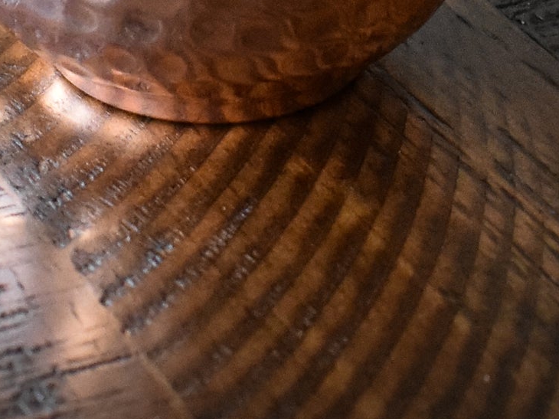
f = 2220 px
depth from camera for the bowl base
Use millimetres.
387
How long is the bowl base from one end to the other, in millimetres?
51
